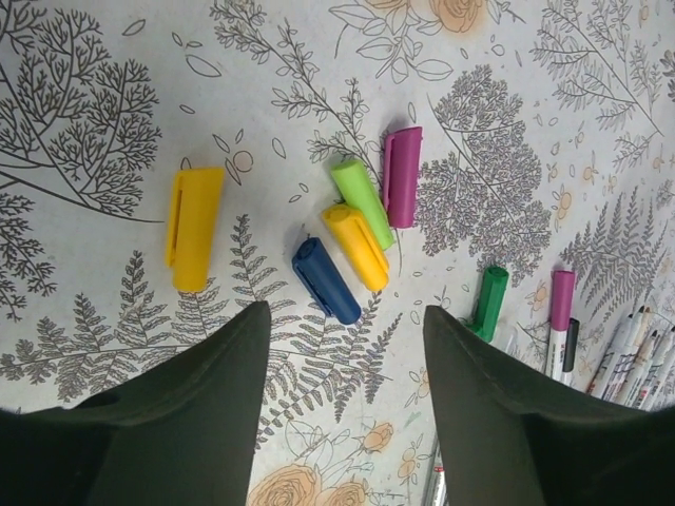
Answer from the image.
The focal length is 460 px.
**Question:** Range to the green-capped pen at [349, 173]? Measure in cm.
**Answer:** 16.9 centimeters

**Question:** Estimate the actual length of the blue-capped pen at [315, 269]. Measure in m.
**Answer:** 0.040 meters

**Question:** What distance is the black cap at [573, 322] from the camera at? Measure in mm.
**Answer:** 302 millimeters

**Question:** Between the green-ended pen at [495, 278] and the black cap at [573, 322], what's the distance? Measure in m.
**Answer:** 0.100 meters

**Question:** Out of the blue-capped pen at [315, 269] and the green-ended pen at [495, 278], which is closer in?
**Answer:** the blue-capped pen

